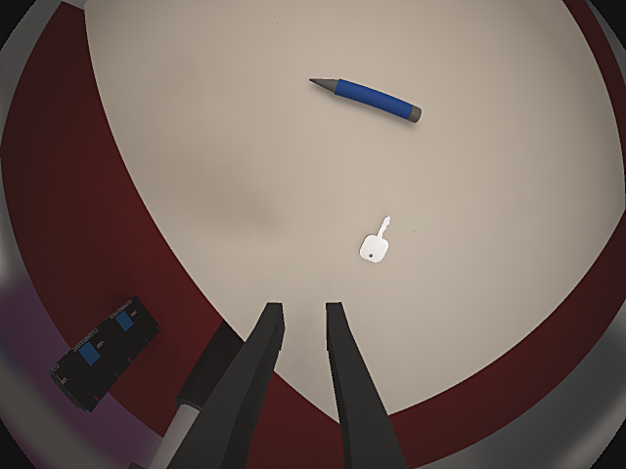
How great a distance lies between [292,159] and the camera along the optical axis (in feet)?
0.657

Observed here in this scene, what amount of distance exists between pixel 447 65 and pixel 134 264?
1613mm

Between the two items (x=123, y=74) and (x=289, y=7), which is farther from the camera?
(x=123, y=74)

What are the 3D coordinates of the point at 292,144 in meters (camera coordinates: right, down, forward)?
(-0.018, -0.083, 0.196)

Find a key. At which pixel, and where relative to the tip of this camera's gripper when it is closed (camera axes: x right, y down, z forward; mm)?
(375, 244), offset (66, -39, 86)

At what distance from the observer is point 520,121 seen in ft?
0.542

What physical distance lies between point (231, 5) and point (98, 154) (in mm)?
1511

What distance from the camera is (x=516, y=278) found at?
0.725ft

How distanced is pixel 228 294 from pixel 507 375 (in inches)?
99.74

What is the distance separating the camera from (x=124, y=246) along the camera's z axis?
107.0 cm

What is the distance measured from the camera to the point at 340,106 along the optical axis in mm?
183

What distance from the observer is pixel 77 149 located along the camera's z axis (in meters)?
0.899

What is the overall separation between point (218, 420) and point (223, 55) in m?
0.282

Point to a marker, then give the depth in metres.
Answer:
(372, 98), 0.166 metres

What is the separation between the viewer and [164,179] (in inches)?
8.29

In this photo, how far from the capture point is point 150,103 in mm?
185

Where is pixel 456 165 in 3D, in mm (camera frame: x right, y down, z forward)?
(146, -70, 191)

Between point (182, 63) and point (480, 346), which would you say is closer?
point (182, 63)

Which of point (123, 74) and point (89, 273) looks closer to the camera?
point (123, 74)
